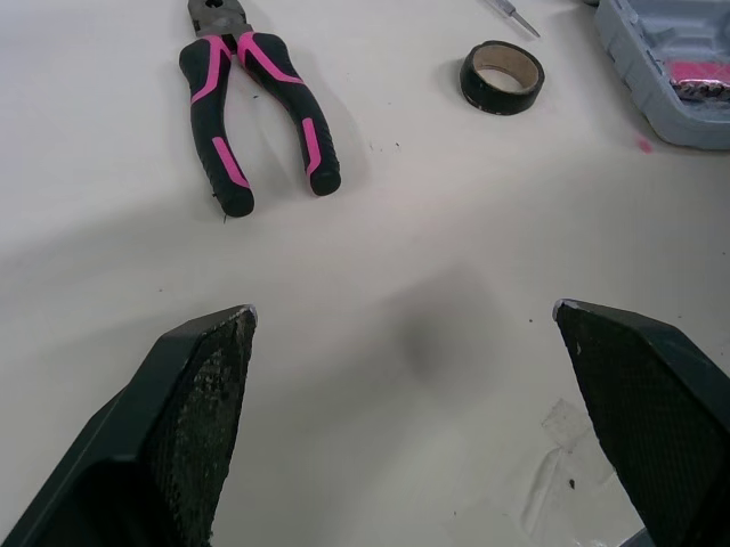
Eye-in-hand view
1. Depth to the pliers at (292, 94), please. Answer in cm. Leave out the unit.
17.2
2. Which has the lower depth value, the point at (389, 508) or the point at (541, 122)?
point at (389, 508)
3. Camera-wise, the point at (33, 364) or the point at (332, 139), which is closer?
point at (33, 364)
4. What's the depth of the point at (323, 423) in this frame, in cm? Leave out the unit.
12.3
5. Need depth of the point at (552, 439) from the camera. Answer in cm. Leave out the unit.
13.1
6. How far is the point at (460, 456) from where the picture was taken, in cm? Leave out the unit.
12.6
